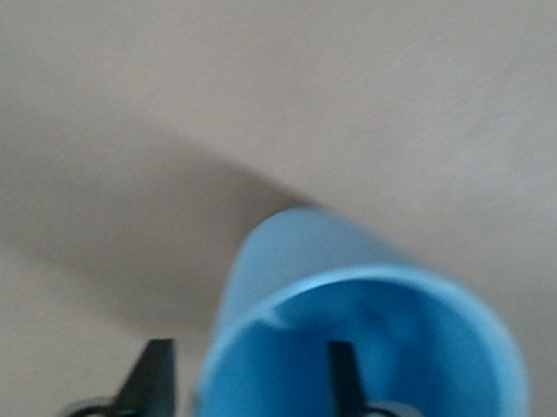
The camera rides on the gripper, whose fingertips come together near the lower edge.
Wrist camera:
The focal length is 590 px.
> Estimate the straight-line distance from the gripper tips to the cup at 401,328.
2.9 inches
